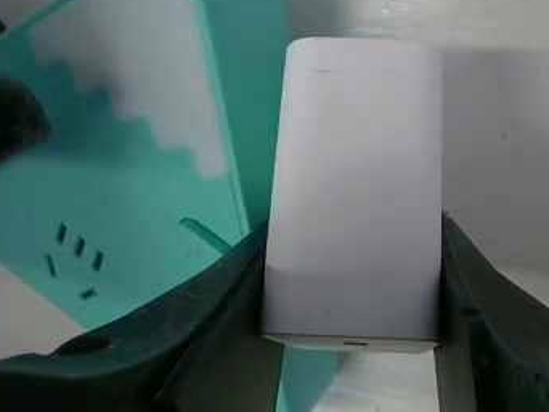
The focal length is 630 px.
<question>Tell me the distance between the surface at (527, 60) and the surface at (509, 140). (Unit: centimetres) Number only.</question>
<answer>2.1</answer>
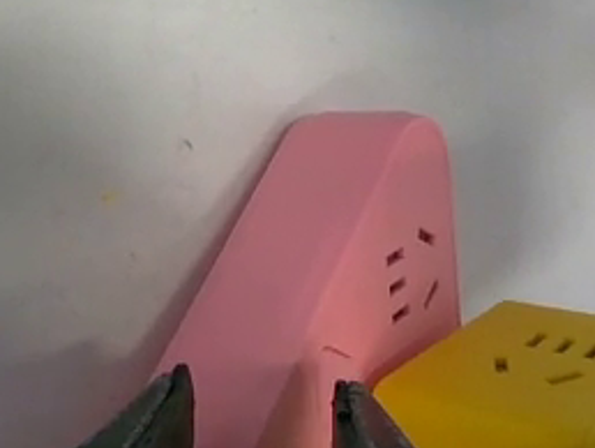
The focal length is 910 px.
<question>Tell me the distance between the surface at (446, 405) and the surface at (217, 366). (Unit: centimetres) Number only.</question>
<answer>4.2</answer>
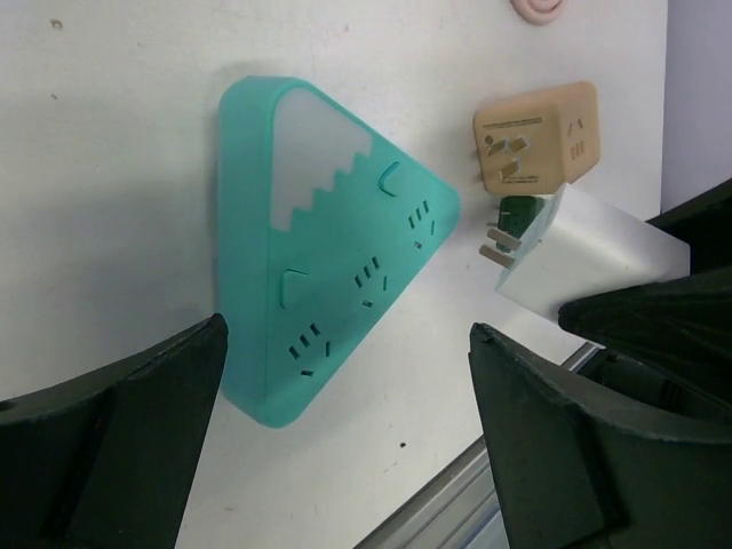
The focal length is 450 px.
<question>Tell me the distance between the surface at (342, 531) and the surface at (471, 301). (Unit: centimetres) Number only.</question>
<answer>16.7</answer>
